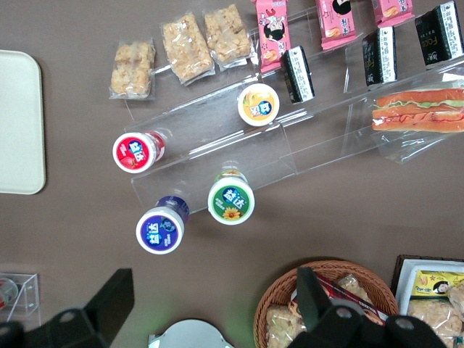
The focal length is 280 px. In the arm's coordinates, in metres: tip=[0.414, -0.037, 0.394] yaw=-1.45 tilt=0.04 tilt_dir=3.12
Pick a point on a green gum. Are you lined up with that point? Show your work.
Green gum: at (232, 201)
Going straight down, the gripper lands at: (228, 196)
Error right in the image: about 0.004 m
Error up in the image: about -0.007 m
Image right, in the arm's axes = (cos(yaw), sin(yaw)) = (cos(-1.45), sin(-1.45)) = (0.121, -0.993)
Image up, in the arm's axes = (-sin(yaw), cos(yaw)) = (0.993, 0.121)
Move = error right * image right + error up * image up = 0.004 * (0.121, -0.993) + (-0.007) * (0.993, 0.121) = (-0.006, -0.005) m
New position = tip + move = (0.414, -0.037) + (-0.006, -0.005) = (0.408, -0.042) m
Distance to move = sqrt((-0.006)^2 + (-0.005)^2) = 0.008 m
Lined up (within 0.02 m)? 0.008 < 0.02, so yes
